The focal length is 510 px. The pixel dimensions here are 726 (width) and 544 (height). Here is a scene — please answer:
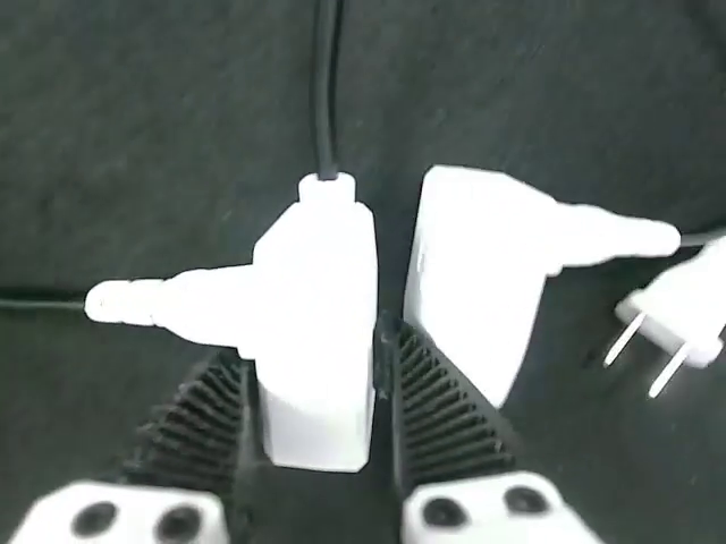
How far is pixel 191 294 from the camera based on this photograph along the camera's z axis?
105 millimetres

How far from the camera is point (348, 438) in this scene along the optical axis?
0.362 feet

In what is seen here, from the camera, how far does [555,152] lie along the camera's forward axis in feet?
0.424

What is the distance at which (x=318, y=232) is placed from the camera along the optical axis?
3.80 inches

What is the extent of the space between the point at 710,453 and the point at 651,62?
0.407 feet

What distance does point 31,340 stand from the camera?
4.86 inches

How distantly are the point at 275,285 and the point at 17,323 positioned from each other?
7.0 cm

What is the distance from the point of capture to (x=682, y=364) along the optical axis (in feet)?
0.507

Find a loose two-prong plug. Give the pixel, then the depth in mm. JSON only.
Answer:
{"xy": [664, 329], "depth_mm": 138}

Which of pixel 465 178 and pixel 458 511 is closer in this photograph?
pixel 458 511

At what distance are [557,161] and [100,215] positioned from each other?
111 millimetres

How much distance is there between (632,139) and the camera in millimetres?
131

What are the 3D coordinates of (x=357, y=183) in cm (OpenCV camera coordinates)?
(0.0, -2.0, 12.4)

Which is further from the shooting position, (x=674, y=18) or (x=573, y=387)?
(x=573, y=387)

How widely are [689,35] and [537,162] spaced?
4.8 cm

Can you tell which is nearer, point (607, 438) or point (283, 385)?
point (283, 385)

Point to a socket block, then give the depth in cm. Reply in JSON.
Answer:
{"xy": [475, 273], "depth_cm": 11.3}

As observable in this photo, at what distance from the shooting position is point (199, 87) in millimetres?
113

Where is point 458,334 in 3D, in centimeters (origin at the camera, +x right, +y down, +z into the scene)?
(2.3, 1.6, 11.5)
